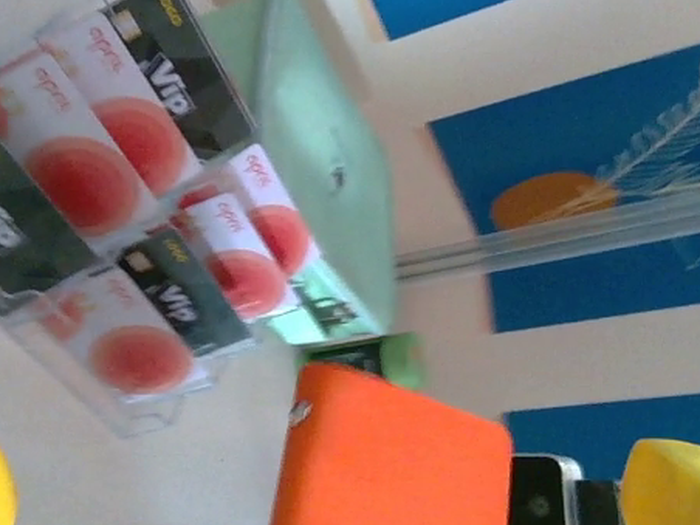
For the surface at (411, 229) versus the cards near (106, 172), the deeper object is the surface at (411, 229).
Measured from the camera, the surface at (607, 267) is 33.4 in away.
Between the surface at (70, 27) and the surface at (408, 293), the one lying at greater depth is the surface at (408, 293).
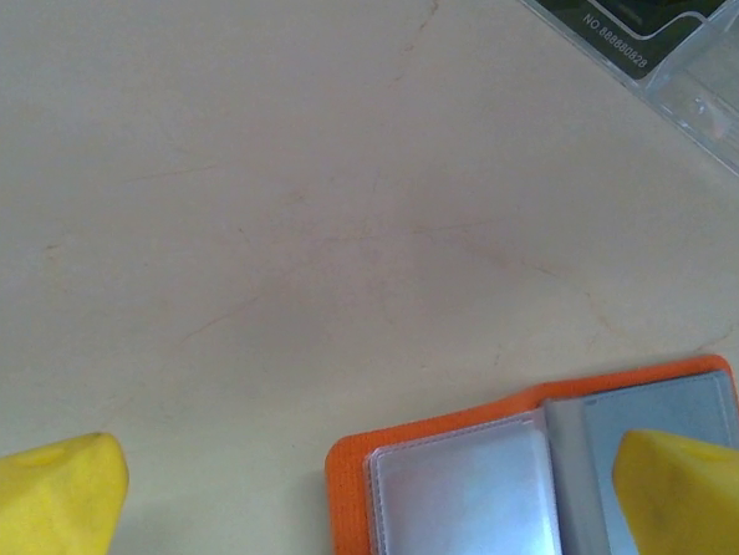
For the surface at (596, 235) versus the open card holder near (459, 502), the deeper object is the surface at (596, 235).
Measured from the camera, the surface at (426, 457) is 5.5 in away.
